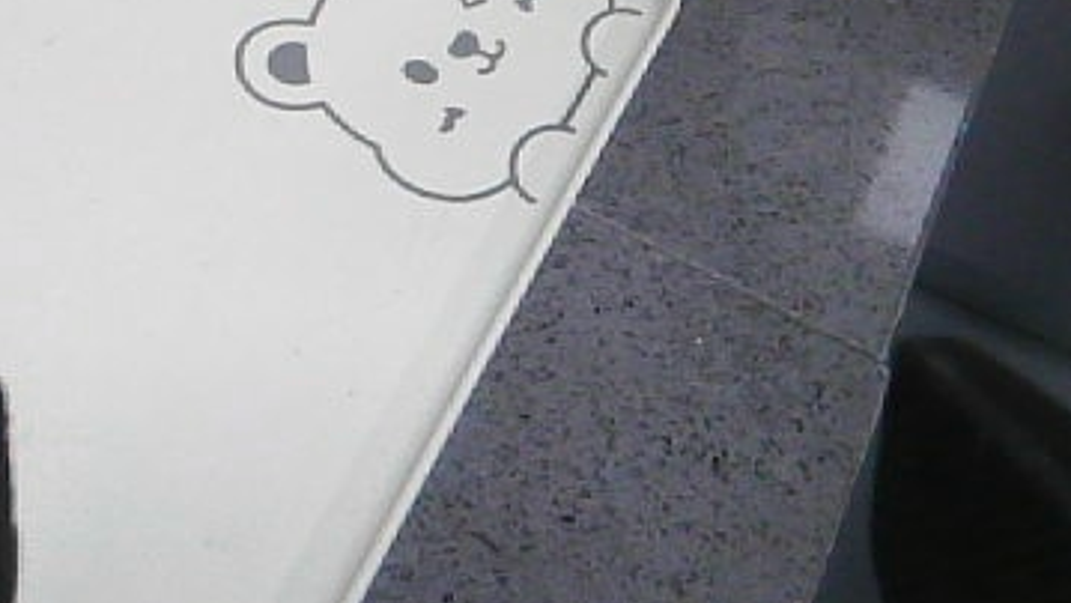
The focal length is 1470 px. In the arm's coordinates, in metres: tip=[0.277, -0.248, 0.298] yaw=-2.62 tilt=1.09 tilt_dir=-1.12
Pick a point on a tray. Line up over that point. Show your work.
Tray: at (108, 70)
Where the gripper would land: below the image
Gap right in the image ≈ -0.060 m
Gap up in the image ≈ 0.225 m
Image right, in the arm's axes = (cos(yaw), sin(yaw)) = (cos(-2.62), sin(-2.62)) = (-0.867, -0.498)
Image up, in the arm's axes = (-sin(yaw), cos(yaw)) = (0.498, -0.867)
Move = gap right * image right + gap up * image up = -0.060 * (-0.867, -0.498) + 0.225 * (0.498, -0.867) = (0.164, -0.165) m
New position = tip + move = (0.277, -0.248) + (0.164, -0.165) = (0.441, -0.413) m
Length of the move = sqrt(0.164^2 + (-0.165)^2) = 0.233 m
Lined up to begin with (within 0.02 m)? 0.233 >= 0.02, so no
